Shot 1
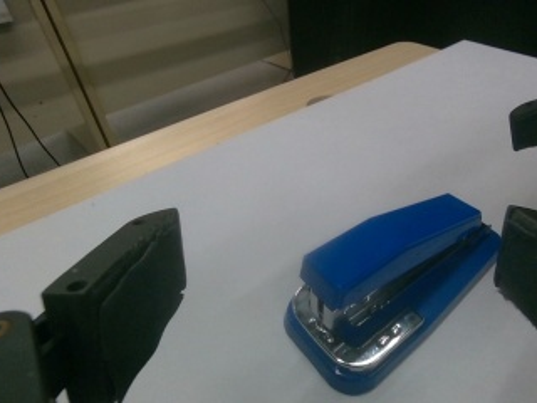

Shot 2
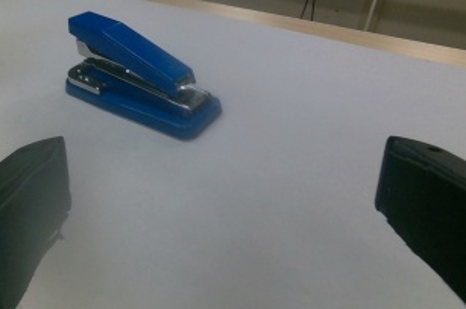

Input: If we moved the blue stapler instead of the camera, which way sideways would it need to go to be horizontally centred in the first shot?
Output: left
